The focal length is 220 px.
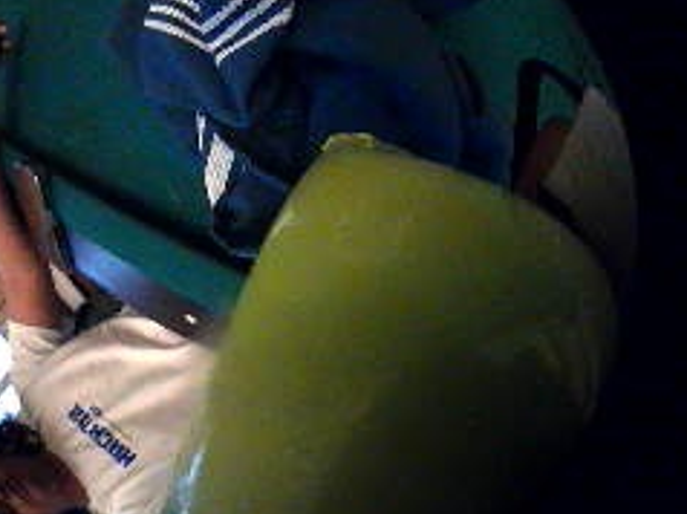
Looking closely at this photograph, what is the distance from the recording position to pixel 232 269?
15.8cm

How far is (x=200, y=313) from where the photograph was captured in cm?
18.4

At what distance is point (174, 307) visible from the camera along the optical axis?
0.18m

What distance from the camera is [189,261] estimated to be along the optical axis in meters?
0.15

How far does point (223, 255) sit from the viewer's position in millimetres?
160
